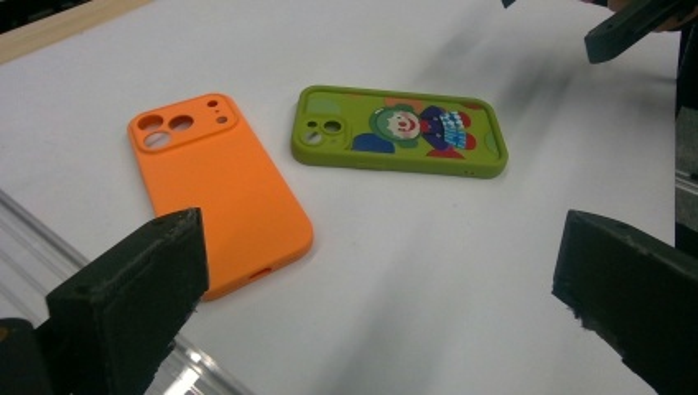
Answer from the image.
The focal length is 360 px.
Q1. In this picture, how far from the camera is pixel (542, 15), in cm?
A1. 41.4

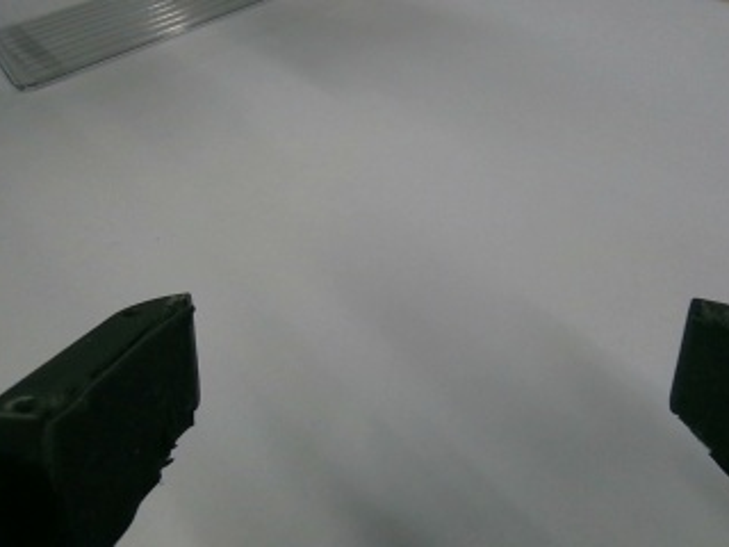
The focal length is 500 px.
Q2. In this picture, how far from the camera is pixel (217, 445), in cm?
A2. 15.0

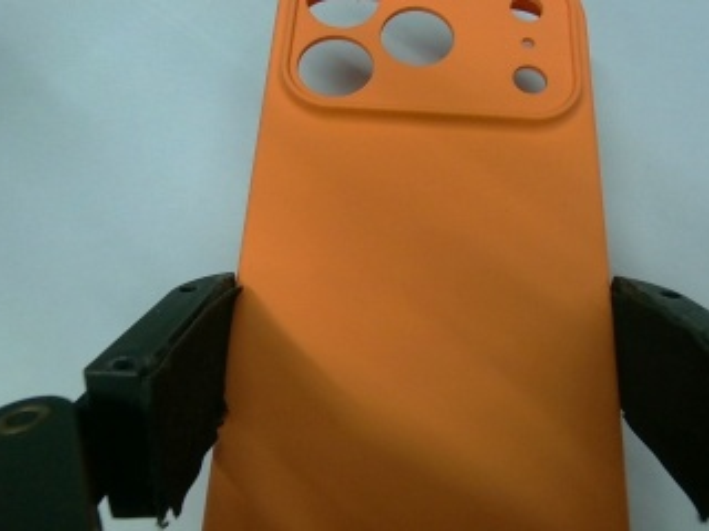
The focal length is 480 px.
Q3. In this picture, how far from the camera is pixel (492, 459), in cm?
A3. 7.6

